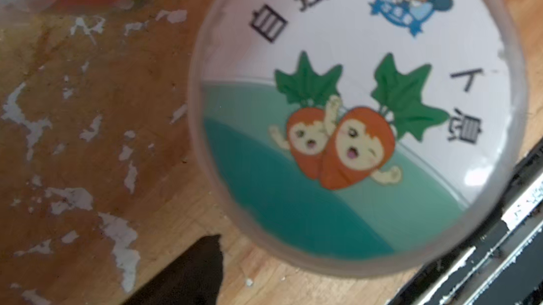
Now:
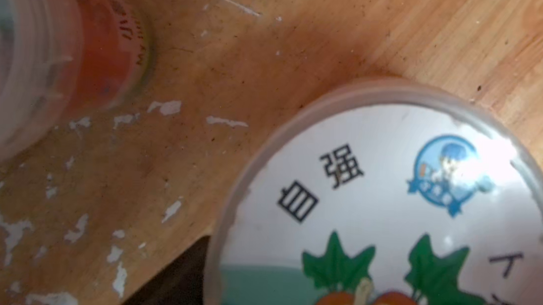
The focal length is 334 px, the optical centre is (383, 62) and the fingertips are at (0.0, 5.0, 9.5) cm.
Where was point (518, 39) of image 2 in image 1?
out of view
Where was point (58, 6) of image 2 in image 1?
out of view
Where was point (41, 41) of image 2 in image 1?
out of view
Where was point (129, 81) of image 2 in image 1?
out of view
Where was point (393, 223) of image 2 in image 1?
[358, 43]
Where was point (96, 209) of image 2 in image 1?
[109, 110]
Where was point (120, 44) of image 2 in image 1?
out of view
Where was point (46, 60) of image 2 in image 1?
out of view
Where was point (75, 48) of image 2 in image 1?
out of view
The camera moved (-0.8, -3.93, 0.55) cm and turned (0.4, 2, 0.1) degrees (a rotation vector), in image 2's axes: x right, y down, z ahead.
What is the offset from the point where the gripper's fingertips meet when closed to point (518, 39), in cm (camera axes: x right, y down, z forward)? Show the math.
In image 1: out of view, so can't triangulate
Estimated depth ≈ 16.6 cm
Right of the camera = (x - centre x) · depth / focal length = (518 - 383) · 16.6 / 334 = 6.7 cm
Down from the camera = (y - centre y) · depth / focal length = (39 - 62) · 16.6 / 334 = -1.1 cm
From the fingertips = (right, down, depth) - fingertips = (6.7, -1.1, 16.6) - (0.0, 5.0, 9.5) = (6.7, -6.1, 7.1) cm
Would the fingertips close on that exact spot? no
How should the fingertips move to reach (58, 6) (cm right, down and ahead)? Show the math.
In image 1: out of view, so can't triangulate
Estimated depth ≈ 9.3 cm
Right of the camera = (x - centre x) · depth / focal length = (58 - 383) · 9.3 / 334 = -9.0 cm
Down from the camera = (y - centre y) · depth / focal length = (6 - 62) · 9.3 / 334 = -1.6 cm
From the fingertips = (right, down, depth) - fingertips = (-9.0, -1.6, 9.3) - (0.0, 5.0, 9.5) = (-9.0, -6.6, -0.2) cm
Would the fingertips close on that exact spot? no
